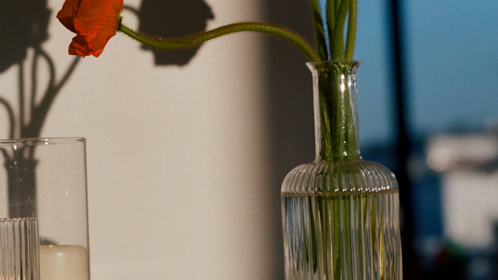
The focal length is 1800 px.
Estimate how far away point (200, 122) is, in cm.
150.2
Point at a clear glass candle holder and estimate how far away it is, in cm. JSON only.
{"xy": [60, 223], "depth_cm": 121.4}
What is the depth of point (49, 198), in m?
1.210
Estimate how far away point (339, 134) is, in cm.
118.0
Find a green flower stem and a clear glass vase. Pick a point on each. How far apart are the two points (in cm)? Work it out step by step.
Green flower stem: at (222, 33), depth ≈ 120.1 cm
Clear glass vase: at (341, 224), depth ≈ 115.5 cm
Difference in the image plane ≈ 14.2 cm
Depth difference = 120.1 − 115.5 = 4.6 cm
Distance = √(difference in the image plane² + depth difference²) = √(14.2² + 4.6²) = 14.9 cm
